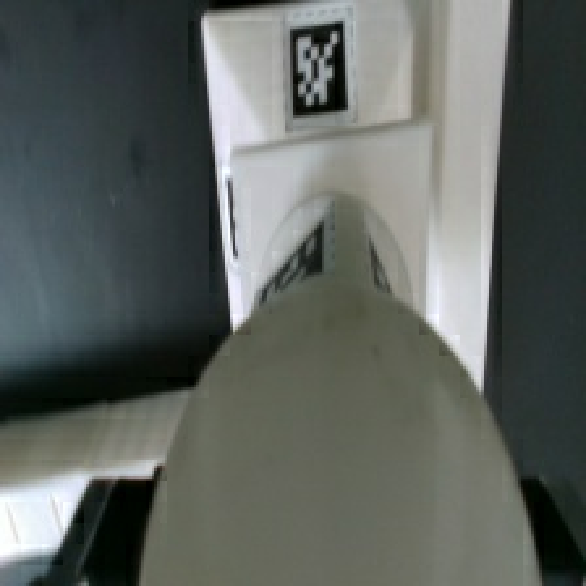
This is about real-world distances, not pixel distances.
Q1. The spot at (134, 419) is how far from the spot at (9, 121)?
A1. 4 inches

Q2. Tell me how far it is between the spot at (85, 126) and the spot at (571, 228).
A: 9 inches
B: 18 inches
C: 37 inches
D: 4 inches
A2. A: 9 inches

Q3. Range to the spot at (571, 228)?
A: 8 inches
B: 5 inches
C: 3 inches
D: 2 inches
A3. A: 8 inches

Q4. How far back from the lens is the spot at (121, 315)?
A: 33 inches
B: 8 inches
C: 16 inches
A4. B: 8 inches

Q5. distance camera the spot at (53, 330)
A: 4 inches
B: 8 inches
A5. B: 8 inches

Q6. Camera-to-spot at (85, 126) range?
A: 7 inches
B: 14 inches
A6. A: 7 inches

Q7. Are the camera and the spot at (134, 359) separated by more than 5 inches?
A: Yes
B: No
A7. A: Yes

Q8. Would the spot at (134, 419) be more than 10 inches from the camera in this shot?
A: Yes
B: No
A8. B: No

